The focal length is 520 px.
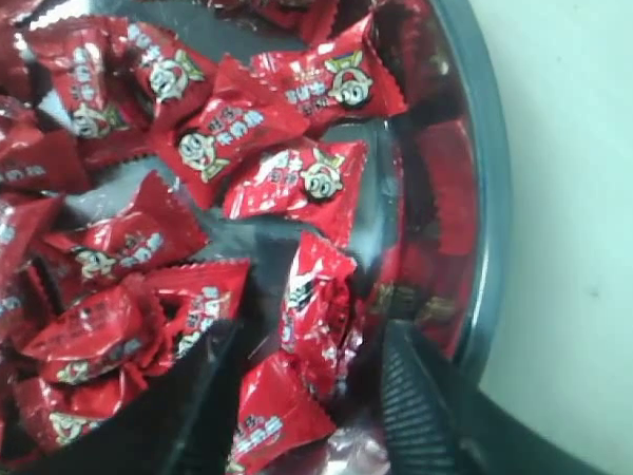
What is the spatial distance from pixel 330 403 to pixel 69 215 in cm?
10.2

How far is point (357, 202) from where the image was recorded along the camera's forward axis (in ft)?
0.560

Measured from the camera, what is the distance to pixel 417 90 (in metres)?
0.153

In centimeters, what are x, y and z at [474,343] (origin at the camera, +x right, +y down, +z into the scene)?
(4.1, 2.8, 13.7)

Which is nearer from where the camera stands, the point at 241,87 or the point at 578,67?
the point at 241,87

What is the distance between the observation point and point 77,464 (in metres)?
0.064

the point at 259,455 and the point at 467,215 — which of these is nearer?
the point at 467,215

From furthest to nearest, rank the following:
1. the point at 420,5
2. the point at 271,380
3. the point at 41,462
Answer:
the point at 271,380
the point at 420,5
the point at 41,462

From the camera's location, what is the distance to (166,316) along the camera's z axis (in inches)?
6.22

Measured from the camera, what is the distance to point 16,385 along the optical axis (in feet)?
0.513

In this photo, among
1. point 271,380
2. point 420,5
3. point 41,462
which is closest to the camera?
point 41,462

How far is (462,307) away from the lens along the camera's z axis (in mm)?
140

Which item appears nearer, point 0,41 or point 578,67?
point 0,41

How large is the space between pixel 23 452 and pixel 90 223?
0.070m

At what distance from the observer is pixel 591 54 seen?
17.5 centimetres

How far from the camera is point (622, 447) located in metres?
0.186

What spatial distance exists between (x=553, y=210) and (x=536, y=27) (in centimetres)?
6.2

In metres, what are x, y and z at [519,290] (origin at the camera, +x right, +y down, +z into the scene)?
(0.070, 0.018, 0.180)

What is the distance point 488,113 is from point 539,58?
0.059 metres

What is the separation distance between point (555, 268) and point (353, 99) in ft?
0.298

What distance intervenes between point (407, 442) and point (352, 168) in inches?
3.53

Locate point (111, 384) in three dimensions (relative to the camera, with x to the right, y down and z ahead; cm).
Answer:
(-6.0, 4.3, 15.6)

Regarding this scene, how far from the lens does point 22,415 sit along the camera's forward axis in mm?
156
